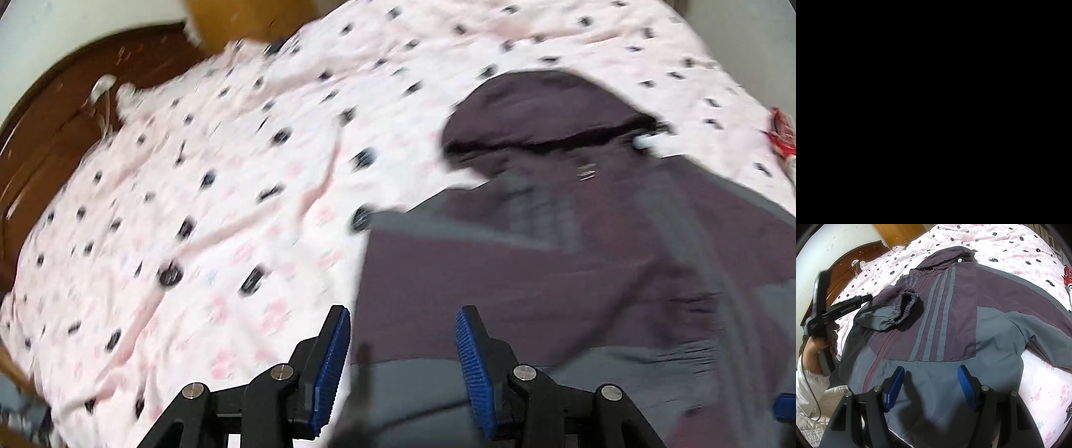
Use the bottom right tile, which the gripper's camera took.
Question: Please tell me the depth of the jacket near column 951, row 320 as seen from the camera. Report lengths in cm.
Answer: 14.6 cm

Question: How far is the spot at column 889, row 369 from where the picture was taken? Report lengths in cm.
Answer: 14.3 cm

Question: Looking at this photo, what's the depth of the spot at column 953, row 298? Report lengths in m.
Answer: 0.170 m

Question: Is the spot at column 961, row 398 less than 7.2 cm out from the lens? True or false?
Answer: false

